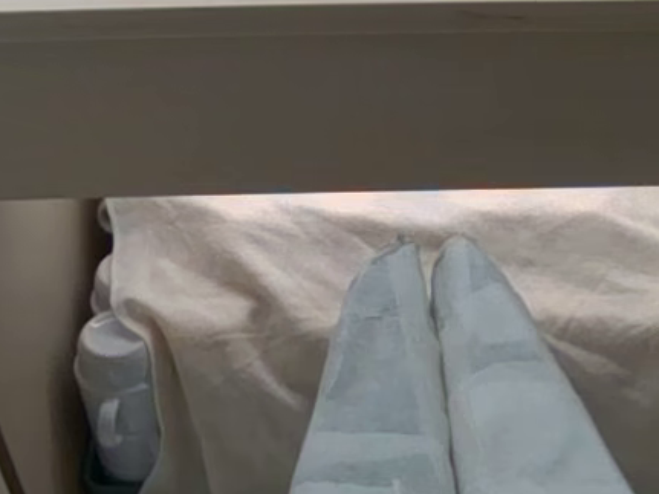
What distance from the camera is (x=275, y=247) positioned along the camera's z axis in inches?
30.30

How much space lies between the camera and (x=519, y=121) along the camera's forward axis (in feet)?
1.579

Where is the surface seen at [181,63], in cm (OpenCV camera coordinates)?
(-6.7, -8.3, 45.9)

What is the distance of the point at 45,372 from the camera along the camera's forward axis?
2.348ft

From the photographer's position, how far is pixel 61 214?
774 millimetres

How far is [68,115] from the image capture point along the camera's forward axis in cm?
47.9

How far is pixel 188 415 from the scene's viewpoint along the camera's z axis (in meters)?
0.753

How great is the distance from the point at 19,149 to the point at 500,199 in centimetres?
41.1

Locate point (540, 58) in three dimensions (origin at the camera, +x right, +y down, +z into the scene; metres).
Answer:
(0.097, -0.085, 0.458)

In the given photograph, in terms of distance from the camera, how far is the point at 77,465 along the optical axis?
0.782 metres

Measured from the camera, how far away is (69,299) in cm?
78.0

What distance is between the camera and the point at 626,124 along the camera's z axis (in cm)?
48.3

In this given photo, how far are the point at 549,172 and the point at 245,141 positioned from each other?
15.3cm

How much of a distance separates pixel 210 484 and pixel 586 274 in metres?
0.337

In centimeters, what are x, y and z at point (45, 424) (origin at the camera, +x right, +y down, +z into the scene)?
(-20.6, 12.9, 71.2)

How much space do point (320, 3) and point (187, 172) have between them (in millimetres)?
112
